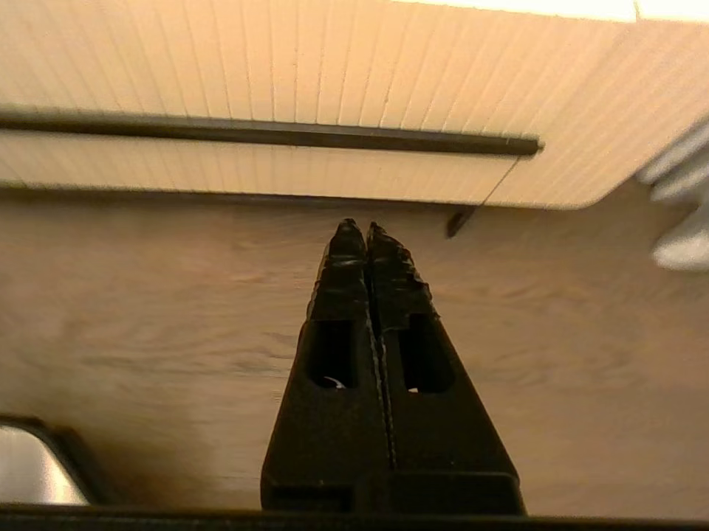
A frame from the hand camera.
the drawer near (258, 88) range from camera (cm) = 41.7
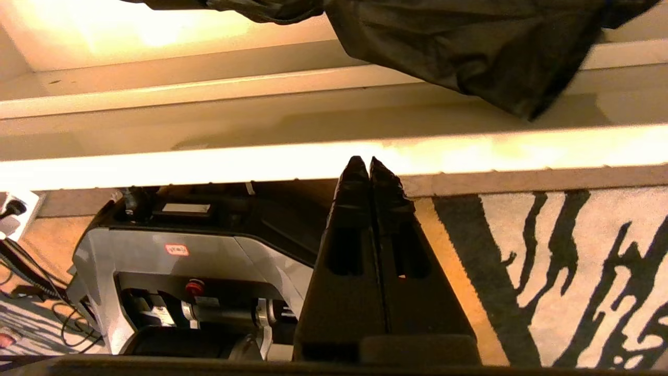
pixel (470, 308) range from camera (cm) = 84.8
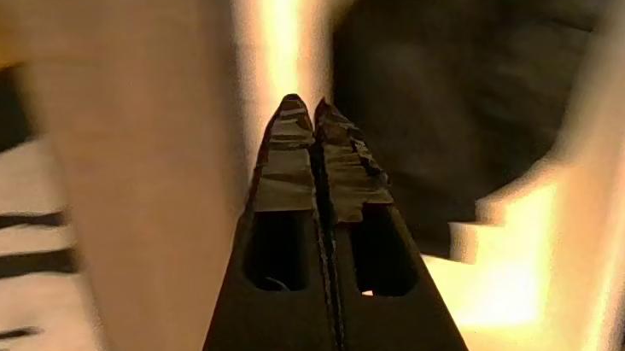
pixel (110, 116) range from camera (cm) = 61.4
